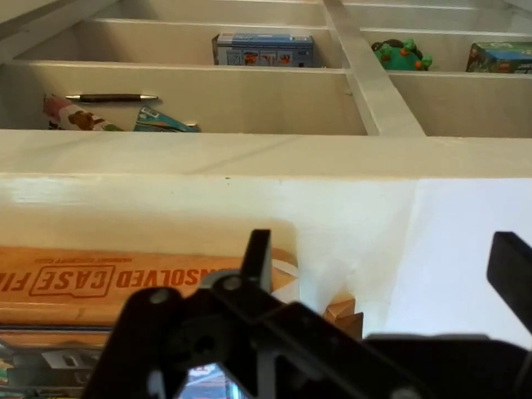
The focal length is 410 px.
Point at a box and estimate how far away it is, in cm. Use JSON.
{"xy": [241, 49], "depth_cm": 80.7}
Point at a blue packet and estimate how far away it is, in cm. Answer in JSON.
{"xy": [152, 121], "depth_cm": 63.6}
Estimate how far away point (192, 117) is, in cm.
66.0
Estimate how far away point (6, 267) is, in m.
0.274
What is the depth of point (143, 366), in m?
0.084
